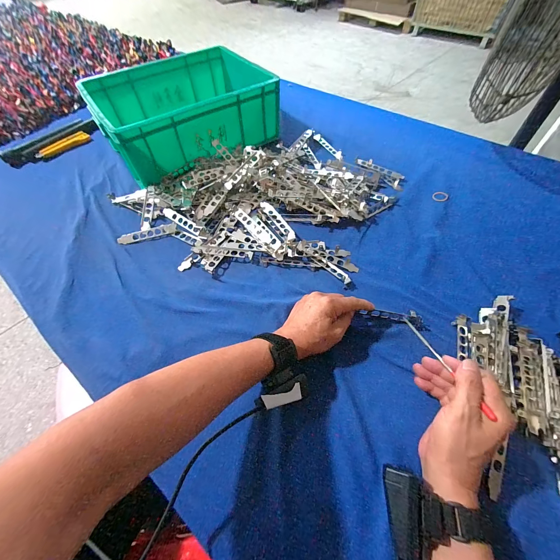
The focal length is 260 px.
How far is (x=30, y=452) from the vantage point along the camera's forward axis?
158 mm

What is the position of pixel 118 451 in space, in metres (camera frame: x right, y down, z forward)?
(-0.111, 0.117, 0.182)

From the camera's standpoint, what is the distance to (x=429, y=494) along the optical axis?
25.4 cm

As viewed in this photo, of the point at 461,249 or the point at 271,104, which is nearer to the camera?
the point at 461,249

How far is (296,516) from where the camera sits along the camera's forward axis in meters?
0.307

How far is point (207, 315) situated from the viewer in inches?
17.61

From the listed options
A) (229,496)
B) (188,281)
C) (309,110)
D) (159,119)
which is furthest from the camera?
(309,110)

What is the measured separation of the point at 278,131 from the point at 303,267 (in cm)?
46.4

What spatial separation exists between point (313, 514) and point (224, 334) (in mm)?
257

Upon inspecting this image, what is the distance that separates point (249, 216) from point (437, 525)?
512mm

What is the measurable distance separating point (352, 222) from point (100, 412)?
0.503 meters

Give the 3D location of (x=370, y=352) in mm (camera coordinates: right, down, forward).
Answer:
(136, 109, 396)

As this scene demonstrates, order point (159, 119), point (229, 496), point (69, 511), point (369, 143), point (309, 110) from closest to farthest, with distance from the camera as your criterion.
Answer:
point (69, 511) < point (229, 496) < point (159, 119) < point (369, 143) < point (309, 110)

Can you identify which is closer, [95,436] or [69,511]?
[69,511]

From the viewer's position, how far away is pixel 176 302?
1.512 feet

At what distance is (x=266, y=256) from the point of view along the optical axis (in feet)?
1.641

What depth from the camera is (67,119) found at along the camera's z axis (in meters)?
0.859

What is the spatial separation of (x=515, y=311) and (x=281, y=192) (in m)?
0.454

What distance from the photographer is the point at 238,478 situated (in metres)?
0.320

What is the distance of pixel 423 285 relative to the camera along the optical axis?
0.461 metres

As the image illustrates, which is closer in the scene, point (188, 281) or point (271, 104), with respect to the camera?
point (188, 281)

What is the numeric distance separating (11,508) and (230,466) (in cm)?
23.6

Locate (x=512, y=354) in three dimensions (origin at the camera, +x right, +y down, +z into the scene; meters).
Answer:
(0.329, 0.106, 0.375)
